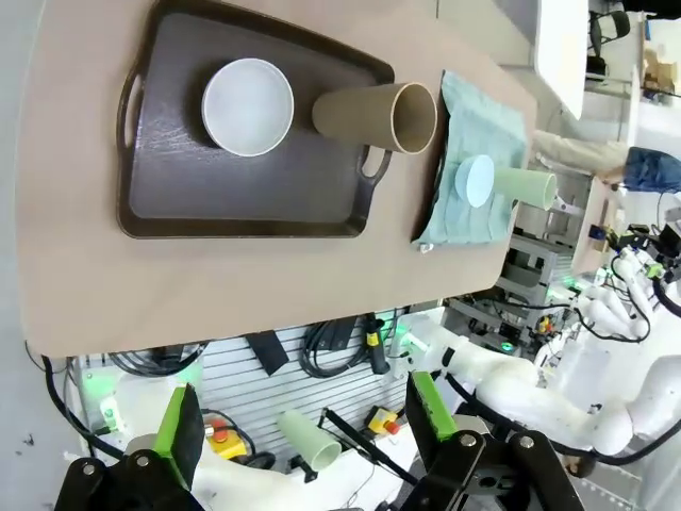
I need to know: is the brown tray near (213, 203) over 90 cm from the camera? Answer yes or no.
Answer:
no
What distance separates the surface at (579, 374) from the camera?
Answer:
Maybe 228.5 cm.
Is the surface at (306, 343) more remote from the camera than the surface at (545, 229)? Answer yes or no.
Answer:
no
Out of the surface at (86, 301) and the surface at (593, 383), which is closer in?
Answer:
Pretty sure it's the surface at (86, 301).
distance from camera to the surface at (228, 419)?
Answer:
80.1 cm.
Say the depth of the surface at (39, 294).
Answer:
36.2 cm, roughly.
